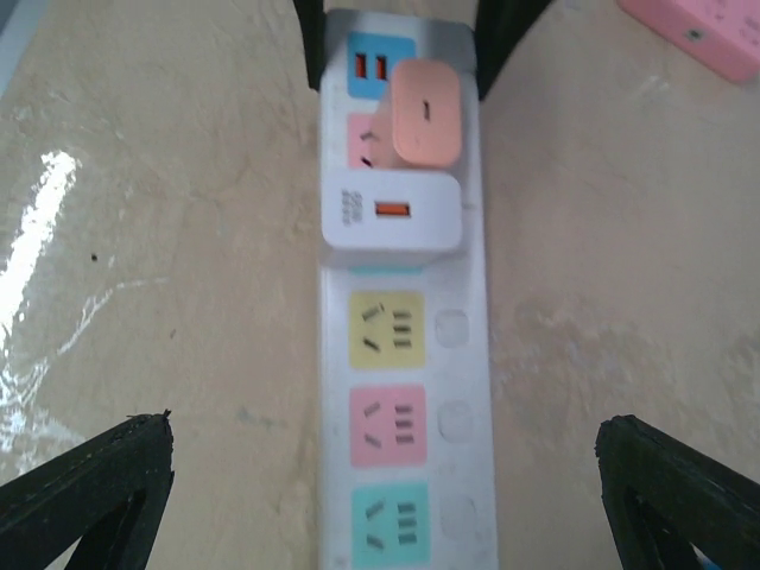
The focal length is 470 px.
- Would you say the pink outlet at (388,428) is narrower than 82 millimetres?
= Yes.
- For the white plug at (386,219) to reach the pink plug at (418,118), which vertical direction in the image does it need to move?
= up
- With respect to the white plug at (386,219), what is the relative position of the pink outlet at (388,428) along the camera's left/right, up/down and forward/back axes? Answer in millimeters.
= right by 2; down by 85; forward by 40
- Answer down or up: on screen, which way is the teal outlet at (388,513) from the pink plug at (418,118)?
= down
